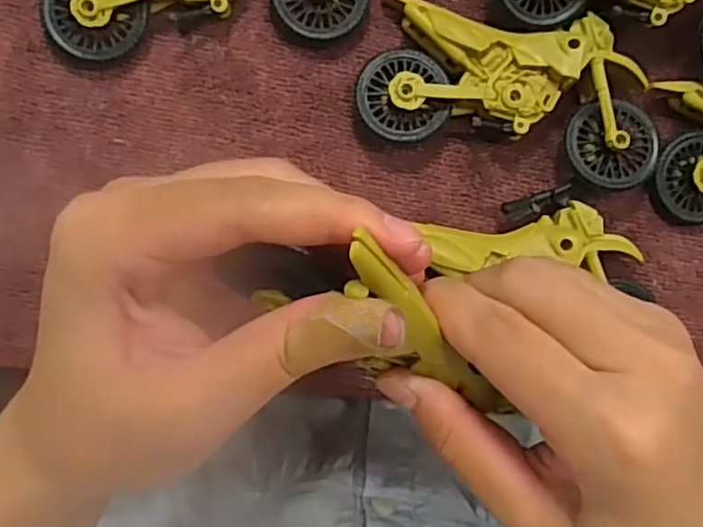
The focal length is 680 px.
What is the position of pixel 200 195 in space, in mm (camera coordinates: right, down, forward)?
(-34, -16, 156)

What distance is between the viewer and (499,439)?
0.191 m

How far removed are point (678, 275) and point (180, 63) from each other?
22.1 cm

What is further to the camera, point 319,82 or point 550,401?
point 319,82

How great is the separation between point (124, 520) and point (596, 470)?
0.325 m

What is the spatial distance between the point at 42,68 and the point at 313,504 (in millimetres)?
218

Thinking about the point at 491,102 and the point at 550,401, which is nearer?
the point at 550,401

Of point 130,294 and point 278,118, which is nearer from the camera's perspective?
point 130,294

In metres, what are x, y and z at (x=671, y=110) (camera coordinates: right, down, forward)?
(0.134, -0.064, 0.273)

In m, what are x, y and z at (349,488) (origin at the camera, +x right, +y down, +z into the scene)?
(-0.001, 0.110, 0.335)

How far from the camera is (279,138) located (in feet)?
0.875

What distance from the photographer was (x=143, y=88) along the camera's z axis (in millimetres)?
263

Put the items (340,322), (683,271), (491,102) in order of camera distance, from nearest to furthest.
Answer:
(340,322) → (491,102) → (683,271)

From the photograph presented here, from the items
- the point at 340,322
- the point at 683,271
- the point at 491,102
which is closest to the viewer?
the point at 340,322

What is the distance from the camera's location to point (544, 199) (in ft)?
0.862

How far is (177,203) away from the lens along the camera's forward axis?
0.157m

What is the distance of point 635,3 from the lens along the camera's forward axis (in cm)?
24.6

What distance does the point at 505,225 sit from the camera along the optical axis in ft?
0.894

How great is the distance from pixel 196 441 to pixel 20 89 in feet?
0.547

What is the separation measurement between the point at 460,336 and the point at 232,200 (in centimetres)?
6.8

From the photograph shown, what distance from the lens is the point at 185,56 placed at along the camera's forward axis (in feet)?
0.866

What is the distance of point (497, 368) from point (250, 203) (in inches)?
2.90

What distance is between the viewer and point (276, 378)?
0.162m
